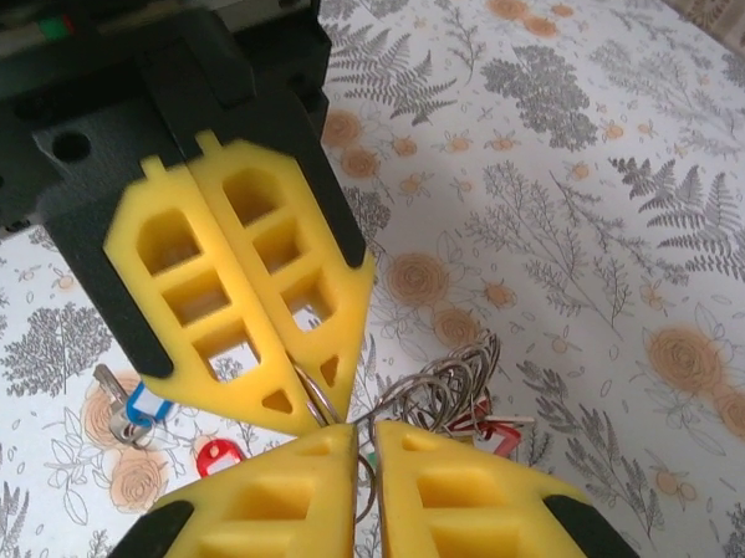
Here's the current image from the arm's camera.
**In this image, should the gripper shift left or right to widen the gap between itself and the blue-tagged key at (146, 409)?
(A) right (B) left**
A

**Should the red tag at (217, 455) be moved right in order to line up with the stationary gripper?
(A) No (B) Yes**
B

